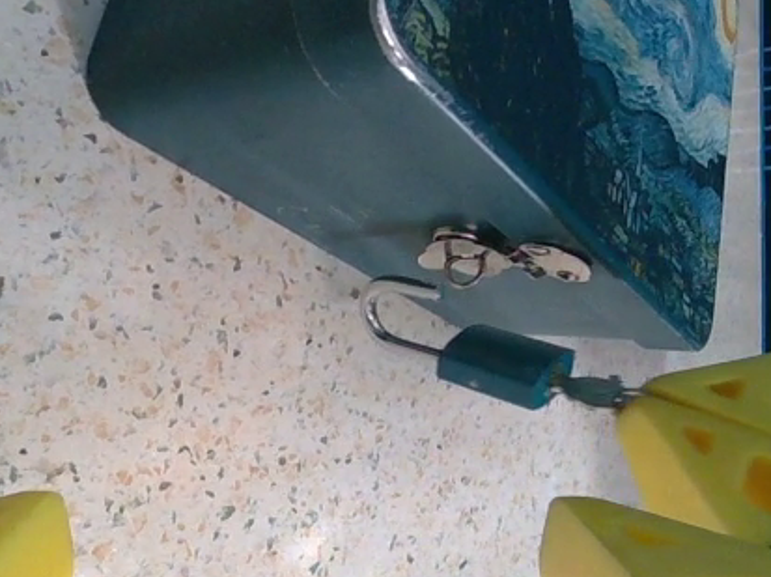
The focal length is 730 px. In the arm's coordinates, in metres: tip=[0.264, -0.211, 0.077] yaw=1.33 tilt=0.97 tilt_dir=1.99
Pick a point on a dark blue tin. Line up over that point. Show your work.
Dark blue tin: pixel (258, 23)
Going straight down, the gripper lands at: (39, 457)
Error right in the picture ≈ 0.004 m
Error up in the picture ≈ 0.071 m
Picture right, in the arm's axes = (cos(yaw), sin(yaw)) = (cos(1.33), sin(1.33)) = (0.238, 0.971)
Picture up, in the arm's axes = (-sin(yaw), cos(yaw)) = (-0.971, 0.238)
Move = error right · picture right + error up · picture up = 0.004 · (0.238, 0.971) + 0.071 · (-0.971, 0.238) = (-0.068, 0.021) m
Goal = tip + move = (0.264, -0.211) + (-0.068, 0.021) = (0.196, -0.190) m
Length of the move = √((-0.068)² + 0.021²) = 0.071 m
Lined up already (within 0.02 m)? 0.071 ≥ 0.02, so no
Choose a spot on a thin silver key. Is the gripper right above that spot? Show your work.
Thin silver key: pixel (598, 393)
Going straight down, the gripper lands at: (39, 457)
Error right in the picture ≈ 0.090 m
Error up in the picture ≈ 0.011 m
Picture right, in the arm's axes = (cos(yaw), sin(yaw)) = (cos(1.33), sin(1.33)) = (0.238, 0.971)
Picture up, in the arm's axes = (-sin(yaw), cos(yaw)) = (-0.971, 0.238)
Move = error right · picture right + error up · picture up = 0.090 · (0.238, 0.971) + 0.011 · (-0.971, 0.238) = (0.011, 0.090) m
Goal = tip + move = (0.264, -0.211) + (0.011, 0.090) = (0.275, -0.121) m
Length of the move = √(0.011² + 0.090²) = 0.091 m
Lined up (within 0.02 m)? 0.091 ≥ 0.02, so no
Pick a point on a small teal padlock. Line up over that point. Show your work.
Small teal padlock: pixel (504, 365)
Going straight down, the gripper lands at: (39, 457)
Error right in the picture ≈ 0.084 m
Error up in the picture ≈ 0.015 m
Picture right, in the arm's axes = (cos(yaw), sin(yaw)) = (cos(1.33), sin(1.33)) = (0.238, 0.971)
Picture up, in the arm's axes = (-sin(yaw), cos(yaw)) = (-0.971, 0.238)
Move = error right · picture right + error up · picture up = 0.084 · (0.238, 0.971) + 0.015 · (-0.971, 0.238) = (0.005, 0.085) m
Goal = tip + move = (0.264, -0.211) + (0.005, 0.085) = (0.269, -0.126) m
Length of the move = √(0.005² + 0.085²) = 0.085 m
Lined up already (within 0.02 m)? 0.085 ≥ 0.02, so no
